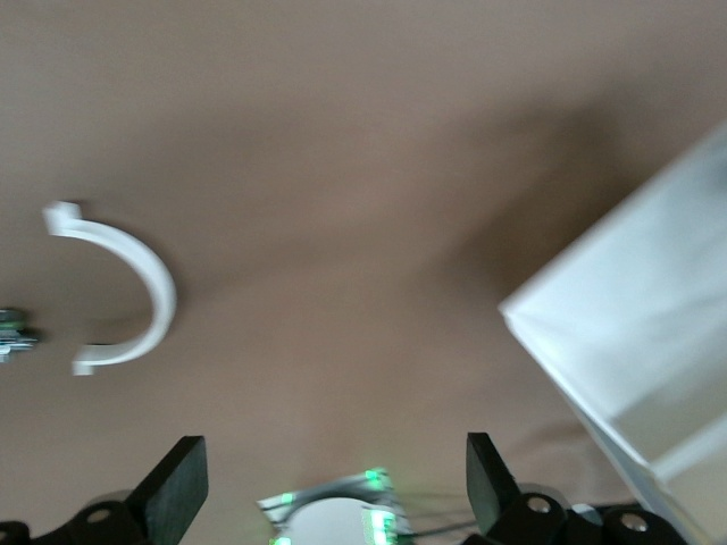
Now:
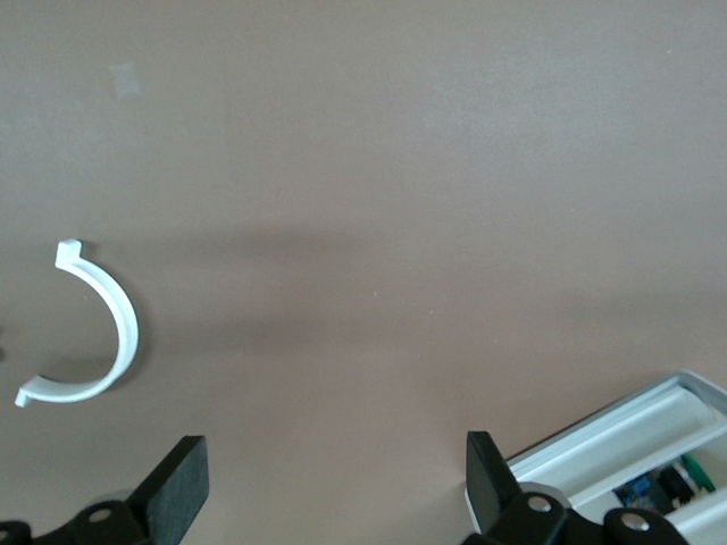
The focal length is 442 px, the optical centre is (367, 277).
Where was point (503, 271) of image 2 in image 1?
[530, 106]
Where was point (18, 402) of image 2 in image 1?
[80, 372]
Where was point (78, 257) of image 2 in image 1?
[75, 219]
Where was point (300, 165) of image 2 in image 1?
[279, 42]
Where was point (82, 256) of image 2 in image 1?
[79, 217]
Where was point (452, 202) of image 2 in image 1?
[462, 40]
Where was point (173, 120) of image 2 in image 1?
[112, 27]
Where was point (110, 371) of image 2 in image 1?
[155, 322]
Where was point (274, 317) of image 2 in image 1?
[300, 222]
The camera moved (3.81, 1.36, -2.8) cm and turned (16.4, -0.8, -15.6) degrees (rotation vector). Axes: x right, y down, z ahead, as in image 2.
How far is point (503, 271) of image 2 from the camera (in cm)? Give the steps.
Same point in image 1: (530, 106)
Lens distortion: small
With the camera's turn undone = (530, 106) rotated by (-16.4, 0.8, 15.6) degrees = (550, 286)
Parallax in x = 550 - 503 = 47 px
Pixels from centre = 550 - 367 = 183 px
Depth = (focal length · move right - pixels from centre · move ahead) / parallax = (442 · 3.81 - 183 · (-2.8)) / 47 = (1684.02 - (-512.4)) / 47 = 2196.42 / 47 = 46.7 cm
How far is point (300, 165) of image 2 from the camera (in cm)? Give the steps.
Same point in image 1: (279, 42)
Lens distortion: small
With the camera's turn undone = (279, 42) rotated by (-16.4, 0.8, 15.6) degrees = (337, 173)
Parallax in x = 337 - 300 = 37 px
Pixels from centre = 337 - 367 = -30 px
Depth = (focal length · move right - pixels from centre · move ahead) / parallax = (442 · 3.81 - (-30) · (-2.8)) / 37 = (1684.02 - 84) / 37 = 1600.02 / 37 = 43.2 cm
